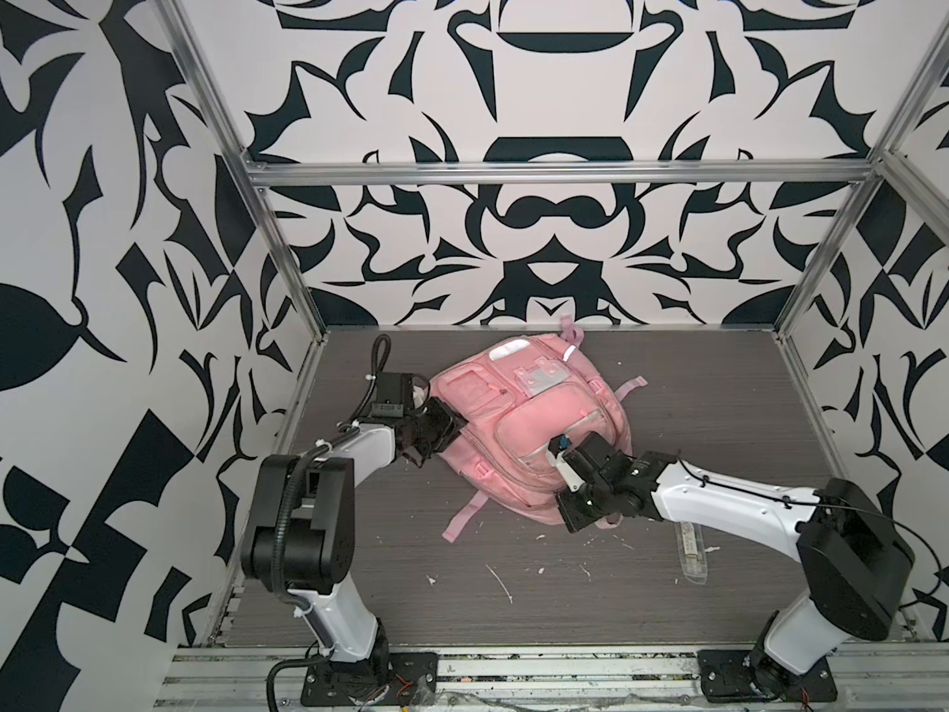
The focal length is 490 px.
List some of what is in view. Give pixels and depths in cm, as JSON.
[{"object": "aluminium frame rail", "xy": [208, 681], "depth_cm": 76.6}]
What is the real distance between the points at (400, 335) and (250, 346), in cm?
35.0
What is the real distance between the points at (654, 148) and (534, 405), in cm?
54.4
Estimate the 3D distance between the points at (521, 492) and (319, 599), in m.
0.433
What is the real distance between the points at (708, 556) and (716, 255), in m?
0.666
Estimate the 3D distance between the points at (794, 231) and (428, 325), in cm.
88.7
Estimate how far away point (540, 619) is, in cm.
82.0
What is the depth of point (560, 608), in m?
0.828
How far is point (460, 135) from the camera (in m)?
0.921
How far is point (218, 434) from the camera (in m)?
0.898
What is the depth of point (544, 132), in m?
0.919
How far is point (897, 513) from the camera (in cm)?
91.9
